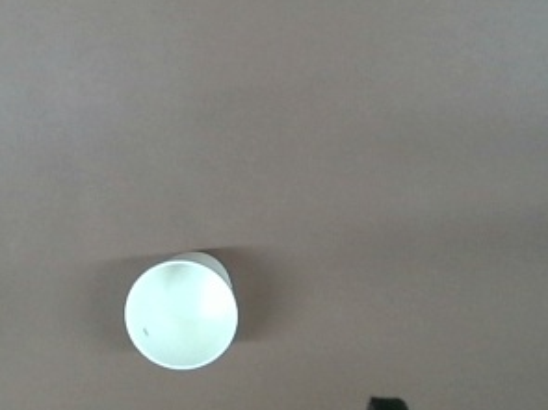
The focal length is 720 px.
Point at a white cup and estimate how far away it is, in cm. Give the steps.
Position in the image: (182, 312)
Endpoints: (127, 331), (233, 296)
Span in the image = √((233 - 127)² + (331 - 296)²) = 112 px
True span ≈ 7.9 cm
Distance = focal length · true span / span in the image = 720 · 7.9 / 112 = 50.8 cm
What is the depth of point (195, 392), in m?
0.577
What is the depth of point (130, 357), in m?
0.579
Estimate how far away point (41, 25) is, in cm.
56.5
